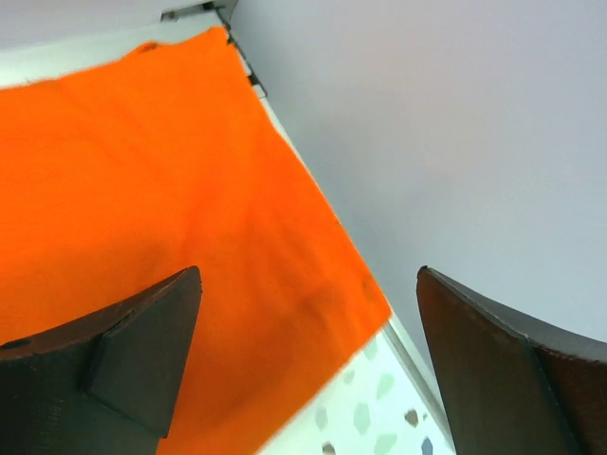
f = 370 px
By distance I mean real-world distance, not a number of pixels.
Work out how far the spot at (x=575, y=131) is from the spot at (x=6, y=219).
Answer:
25.6 cm
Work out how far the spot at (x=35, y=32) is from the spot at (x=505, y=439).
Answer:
24.2 cm
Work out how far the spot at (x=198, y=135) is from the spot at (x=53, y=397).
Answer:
17.3 cm
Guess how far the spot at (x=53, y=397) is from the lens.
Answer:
6.5 cm
